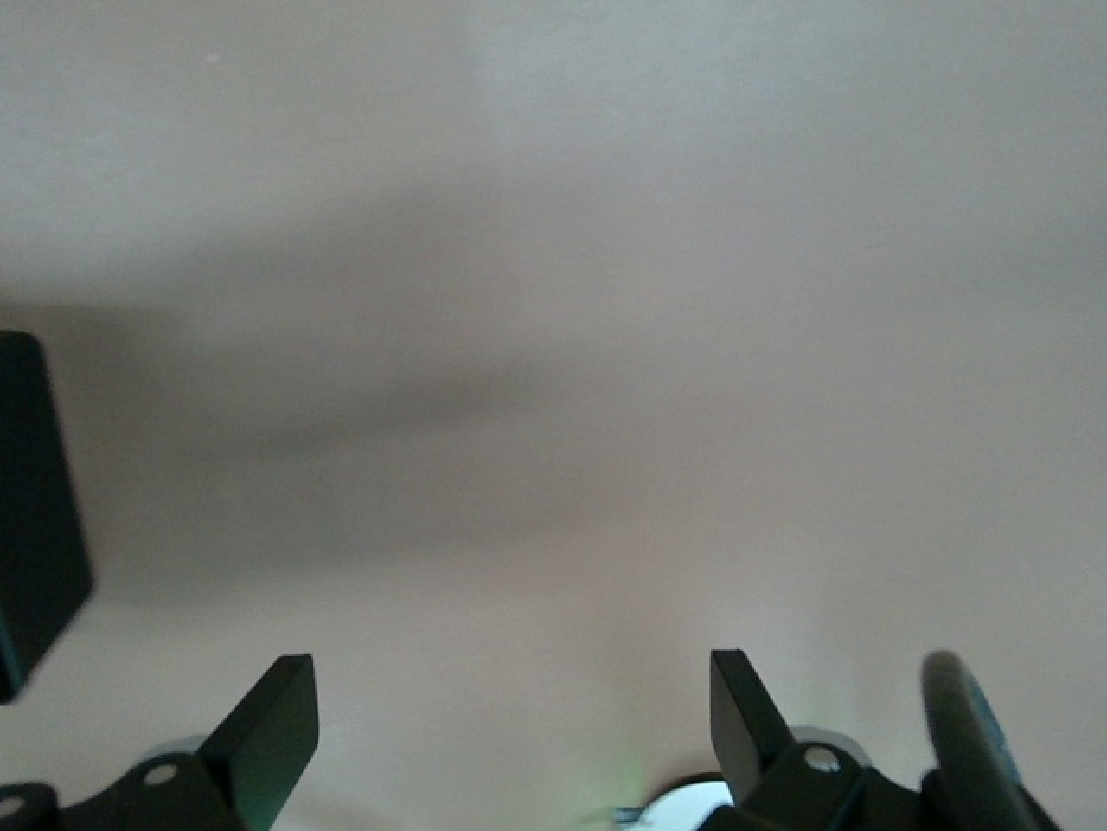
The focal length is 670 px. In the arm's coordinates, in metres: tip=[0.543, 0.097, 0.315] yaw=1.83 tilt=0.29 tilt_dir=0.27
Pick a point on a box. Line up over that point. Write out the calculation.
Box: at (35, 502)
Where the gripper would land: (535, 318)
Gap right in the image ≈ -0.340 m
Gap up in the image ≈ -0.108 m
Image right, in the arm's axes = (cos(yaw), sin(yaw)) = (cos(1.83), sin(1.83)) = (-0.256, 0.967)
Image up, in the arm's axes = (-sin(yaw), cos(yaw)) = (-0.967, -0.256)
Move = gap right × image right + gap up × image up = -0.340 × (-0.256, 0.967) + (-0.108) × (-0.967, -0.256) = (0.191, -0.301) m
Goal = tip + move = (0.543, 0.097) + (0.191, -0.301) = (0.734, -0.204) m
Distance to move = √(0.191² + (-0.301)²) = 0.356 m
Already lined up (within 0.02 m)? 0.356 ≥ 0.02, so no
